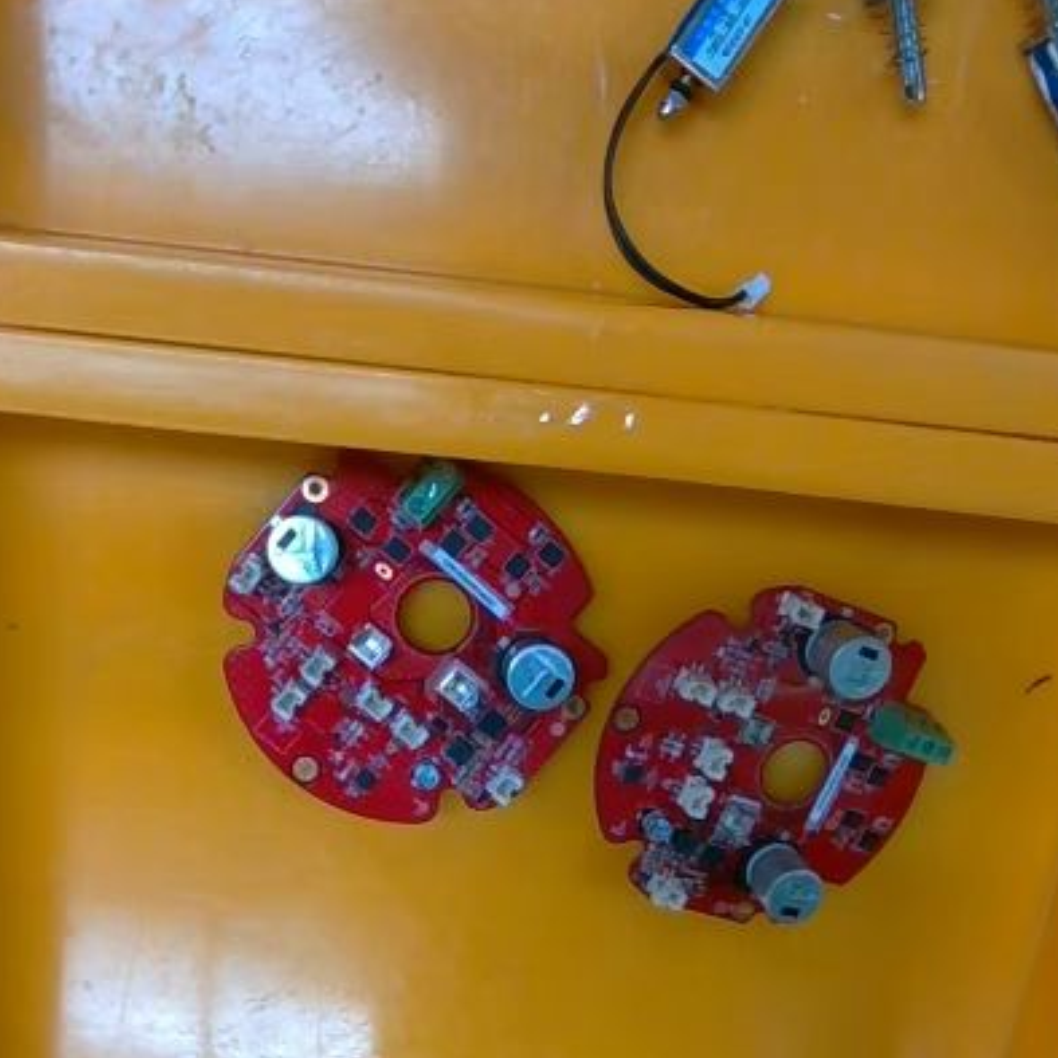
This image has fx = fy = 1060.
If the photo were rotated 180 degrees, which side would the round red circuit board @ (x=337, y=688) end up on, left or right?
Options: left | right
right
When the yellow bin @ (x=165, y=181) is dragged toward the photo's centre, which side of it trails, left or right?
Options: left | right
left
